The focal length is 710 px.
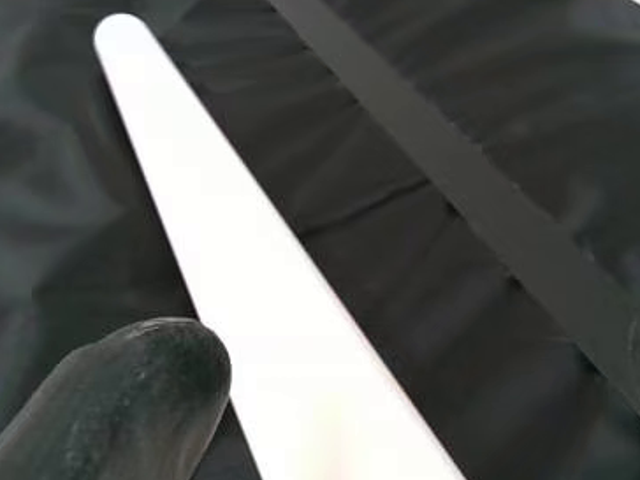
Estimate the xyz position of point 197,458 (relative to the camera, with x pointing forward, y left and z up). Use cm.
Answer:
(9.6, 1.6, -2.9)

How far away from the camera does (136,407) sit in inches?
2.90

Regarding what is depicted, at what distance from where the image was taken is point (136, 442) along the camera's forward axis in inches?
2.83

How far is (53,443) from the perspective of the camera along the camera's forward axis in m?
0.064

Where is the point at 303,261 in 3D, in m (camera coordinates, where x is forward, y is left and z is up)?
(0.167, 0.004, -0.005)

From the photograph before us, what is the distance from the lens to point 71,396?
71 millimetres

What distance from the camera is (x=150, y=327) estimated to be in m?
0.088

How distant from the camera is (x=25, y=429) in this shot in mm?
67

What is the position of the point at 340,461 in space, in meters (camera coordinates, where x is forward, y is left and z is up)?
(0.138, -0.004, -0.043)

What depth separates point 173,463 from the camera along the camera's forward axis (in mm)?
84

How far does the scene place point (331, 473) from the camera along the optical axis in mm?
137

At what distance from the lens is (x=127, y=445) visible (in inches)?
2.74
